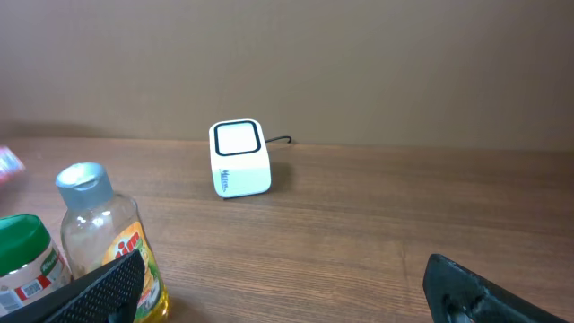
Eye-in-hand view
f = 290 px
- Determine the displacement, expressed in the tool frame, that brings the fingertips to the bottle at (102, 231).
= left by 5.3 inches, down by 2.6 inches and forward by 3.9 inches
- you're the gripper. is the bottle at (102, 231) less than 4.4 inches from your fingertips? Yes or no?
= no
